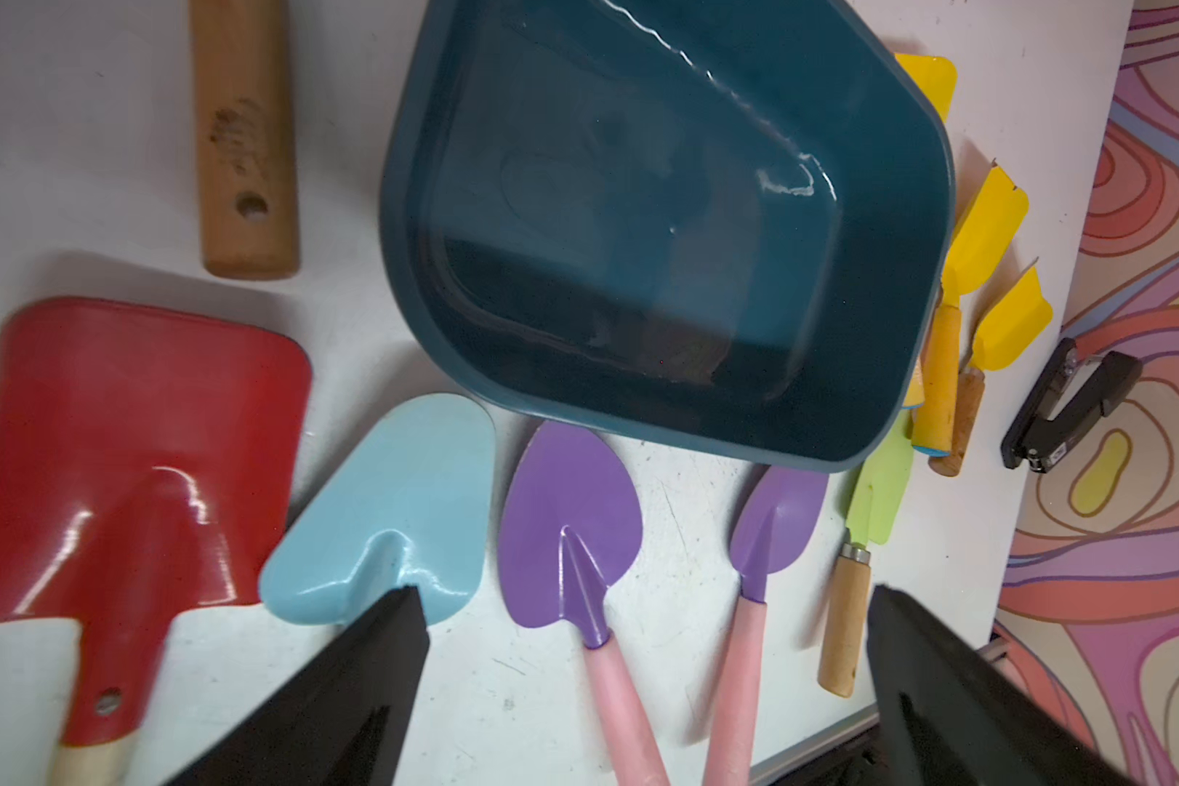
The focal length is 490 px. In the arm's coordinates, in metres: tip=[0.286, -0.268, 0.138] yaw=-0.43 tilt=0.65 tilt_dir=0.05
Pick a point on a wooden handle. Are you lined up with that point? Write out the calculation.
Wooden handle: at (244, 133)
Spot straight below the gripper: (478, 437)
Error right in the image ≈ -0.057 m
Error up in the image ≈ 0.094 m
Image right, in the arm's axes = (cos(yaw), sin(yaw)) = (cos(-0.43), sin(-0.43)) = (0.909, -0.417)
Image up, in the arm's axes = (-sin(yaw), cos(yaw)) = (0.417, 0.909)
Move = error right * image right + error up * image up = -0.057 * (0.909, -0.417) + 0.094 * (0.417, 0.909) = (-0.013, 0.109) m
Goal = tip + move = (0.286, -0.268) + (-0.013, 0.109) = (0.273, -0.159) m
Length of the move = sqrt((-0.013)^2 + 0.109^2) = 0.110 m
Lined up (within 0.02 m)? 0.110 >= 0.02, so no
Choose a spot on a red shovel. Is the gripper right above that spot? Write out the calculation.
Red shovel: at (147, 408)
Spot straight below the gripper: (478, 437)
Error right in the image ≈ -0.088 m
Error up in the image ≈ 0.024 m
Image right, in the arm's axes = (cos(yaw), sin(yaw)) = (cos(-0.43), sin(-0.43)) = (0.909, -0.417)
Image up, in the arm's axes = (-sin(yaw), cos(yaw)) = (0.417, 0.909)
Move = error right * image right + error up * image up = -0.088 * (0.909, -0.417) + 0.024 * (0.417, 0.909) = (-0.070, 0.059) m
Goal = tip + move = (0.286, -0.268) + (-0.070, 0.059) = (0.216, -0.209) m
Length of the move = sqrt((-0.070)^2 + 0.059^2) = 0.092 m
Lined up (within 0.02 m)? 0.092 >= 0.02, so no
